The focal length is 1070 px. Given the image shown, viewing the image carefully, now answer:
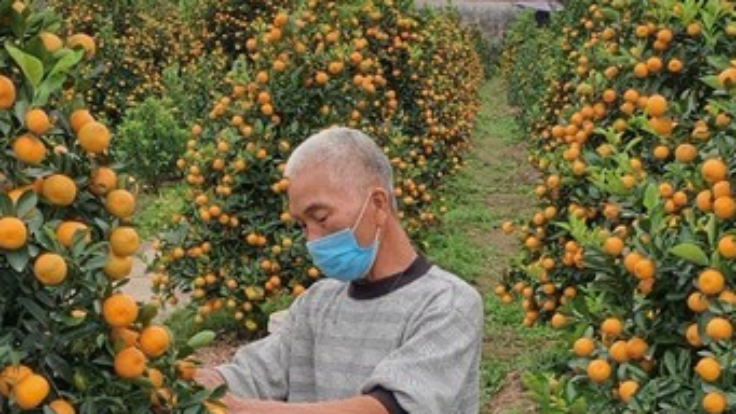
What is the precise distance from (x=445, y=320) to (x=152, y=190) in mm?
10064

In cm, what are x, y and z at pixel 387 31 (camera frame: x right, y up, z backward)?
(13, 130, -819)

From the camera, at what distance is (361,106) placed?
22.8 feet

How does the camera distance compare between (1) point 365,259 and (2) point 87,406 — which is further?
(1) point 365,259

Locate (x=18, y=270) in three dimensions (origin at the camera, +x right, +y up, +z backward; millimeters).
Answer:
(-596, -107, -1775)

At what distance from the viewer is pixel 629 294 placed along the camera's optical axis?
10.5ft

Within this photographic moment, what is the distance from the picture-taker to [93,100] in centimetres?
1404

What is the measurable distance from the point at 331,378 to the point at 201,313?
3.35 m

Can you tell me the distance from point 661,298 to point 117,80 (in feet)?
40.9

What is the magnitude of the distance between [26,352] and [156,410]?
333 millimetres

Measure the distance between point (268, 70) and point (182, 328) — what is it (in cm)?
469

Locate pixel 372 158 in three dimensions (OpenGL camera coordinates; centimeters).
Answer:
(1, 13, -298)

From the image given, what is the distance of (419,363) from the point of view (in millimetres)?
2734

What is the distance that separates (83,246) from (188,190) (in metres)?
4.91

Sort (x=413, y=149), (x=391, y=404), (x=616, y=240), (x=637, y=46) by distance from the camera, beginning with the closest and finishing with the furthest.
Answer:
1. (x=391, y=404)
2. (x=616, y=240)
3. (x=637, y=46)
4. (x=413, y=149)

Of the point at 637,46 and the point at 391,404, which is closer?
the point at 391,404

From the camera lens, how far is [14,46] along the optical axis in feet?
5.95

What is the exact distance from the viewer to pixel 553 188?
6217 millimetres

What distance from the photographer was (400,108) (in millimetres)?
8451

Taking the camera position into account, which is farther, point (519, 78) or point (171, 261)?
point (519, 78)

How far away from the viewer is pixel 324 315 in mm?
3129

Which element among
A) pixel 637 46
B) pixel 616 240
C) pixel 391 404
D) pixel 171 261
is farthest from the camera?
pixel 171 261

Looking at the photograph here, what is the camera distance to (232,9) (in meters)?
15.0
